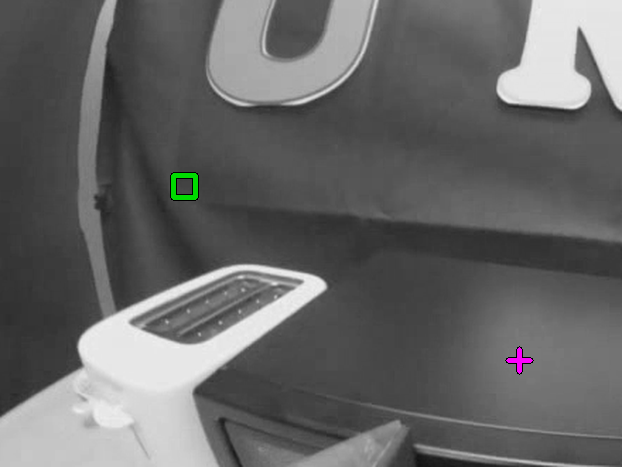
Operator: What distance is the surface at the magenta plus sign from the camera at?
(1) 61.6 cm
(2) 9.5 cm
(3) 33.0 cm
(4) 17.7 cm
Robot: 4
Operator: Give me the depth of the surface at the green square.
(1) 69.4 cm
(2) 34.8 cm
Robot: 1
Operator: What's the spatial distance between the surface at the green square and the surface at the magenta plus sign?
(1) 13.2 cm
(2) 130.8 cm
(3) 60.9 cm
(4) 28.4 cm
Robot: 3
